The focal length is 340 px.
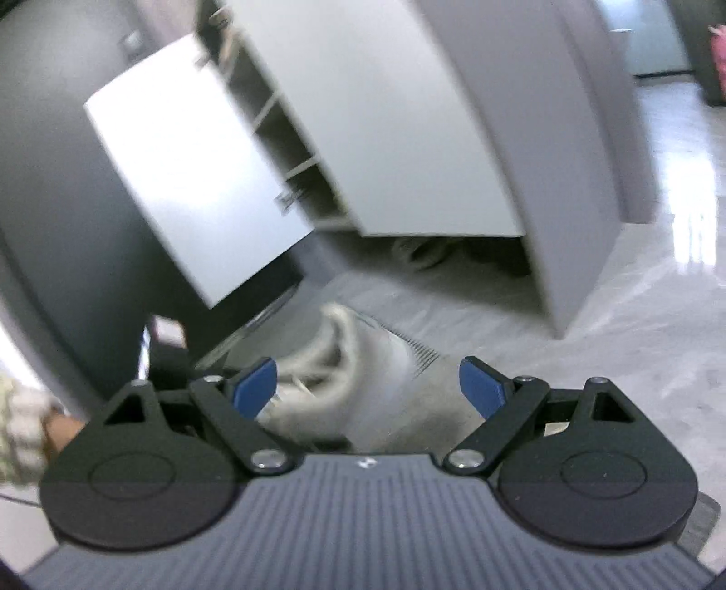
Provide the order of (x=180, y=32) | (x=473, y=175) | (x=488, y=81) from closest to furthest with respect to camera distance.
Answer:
1. (x=488, y=81)
2. (x=473, y=175)
3. (x=180, y=32)

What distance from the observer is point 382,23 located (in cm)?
27.3

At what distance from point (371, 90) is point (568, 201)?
0.949 ft

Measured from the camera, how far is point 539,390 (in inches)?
3.18

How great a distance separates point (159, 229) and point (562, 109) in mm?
933

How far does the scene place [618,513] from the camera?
0.113 feet

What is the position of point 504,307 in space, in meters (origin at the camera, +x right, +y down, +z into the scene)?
(0.216, 0.031, 0.518)

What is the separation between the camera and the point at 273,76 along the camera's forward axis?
1.556ft

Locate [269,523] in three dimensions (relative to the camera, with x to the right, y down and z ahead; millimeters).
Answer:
(-15, 36, 40)

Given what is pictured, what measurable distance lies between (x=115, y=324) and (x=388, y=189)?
102.2 centimetres

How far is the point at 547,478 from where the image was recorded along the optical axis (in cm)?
4.7

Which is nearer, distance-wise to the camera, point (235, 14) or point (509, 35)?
point (509, 35)

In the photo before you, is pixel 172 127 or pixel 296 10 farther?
pixel 172 127

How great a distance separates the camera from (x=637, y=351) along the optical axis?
320 mm

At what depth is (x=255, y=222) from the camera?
89.1 centimetres

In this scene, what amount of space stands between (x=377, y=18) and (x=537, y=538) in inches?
15.64

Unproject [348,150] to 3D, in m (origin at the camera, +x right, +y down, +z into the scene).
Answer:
(-0.037, -0.214, 0.495)

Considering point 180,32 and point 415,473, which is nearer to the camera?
point 415,473

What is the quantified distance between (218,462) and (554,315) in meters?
0.444

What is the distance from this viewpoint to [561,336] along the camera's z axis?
0.409 m

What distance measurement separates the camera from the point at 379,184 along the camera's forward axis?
19.80 inches

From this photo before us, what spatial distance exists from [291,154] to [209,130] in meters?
0.248

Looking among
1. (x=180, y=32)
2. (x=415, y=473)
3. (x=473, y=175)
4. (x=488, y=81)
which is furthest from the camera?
(x=180, y=32)
